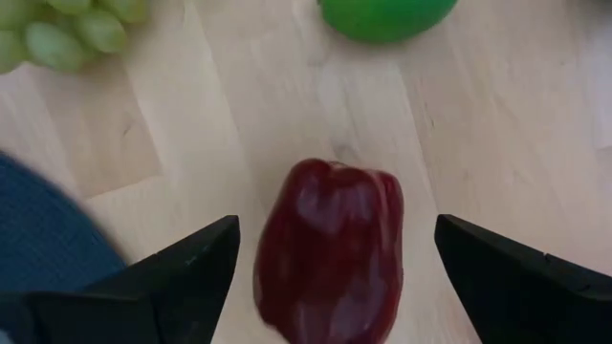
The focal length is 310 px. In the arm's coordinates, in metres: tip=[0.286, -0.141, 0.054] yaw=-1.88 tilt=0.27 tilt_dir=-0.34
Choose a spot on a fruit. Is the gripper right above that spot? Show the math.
Fruit: at (373, 20)
Where the gripper would land: (332, 214)
Error right in the picture ~ 0.018 m
Error up in the picture ~ 0.082 m
Picture right, in the arm's axes = (cos(yaw), sin(yaw)) = (cos(-1.88), sin(-1.88)) = (-0.304, -0.953)
Picture up, in the arm's axes = (-sin(yaw), cos(yaw)) = (0.953, -0.304)
Move = error right * picture right + error up * picture up = 0.018 * (-0.304, -0.953) + 0.082 * (0.953, -0.304) = (0.073, -0.042) m
New position = tip + move = (0.286, -0.141) + (0.073, -0.042) = (0.359, -0.183) m
Distance to move = sqrt(0.073**2 + (-0.042)**2) = 0.084 m
Lined up (within 0.02 m)? 0.084 >= 0.02, so no
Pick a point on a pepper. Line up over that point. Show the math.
Pepper: at (328, 271)
Where the gripper would land: (332, 214)
Error right in the picture ~ -0.001 m
Error up in the picture ~ -0.022 m
Picture right, in the arm's axes = (cos(yaw), sin(yaw)) = (cos(-1.88), sin(-1.88)) = (-0.304, -0.953)
Picture up, in the arm's axes = (-sin(yaw), cos(yaw)) = (0.953, -0.304)
Move = error right * picture right + error up * picture up = -0.001 * (-0.304, -0.953) + (-0.022) * (0.953, -0.304) = (-0.021, 0.008) m
New position = tip + move = (0.286, -0.141) + (-0.021, 0.008) = (0.265, -0.133) m
Distance to move = sqrt((-0.021)**2 + 0.008**2) = 0.022 m
Lined up to begin with (within 0.02 m)? 0.022 >= 0.02, so no
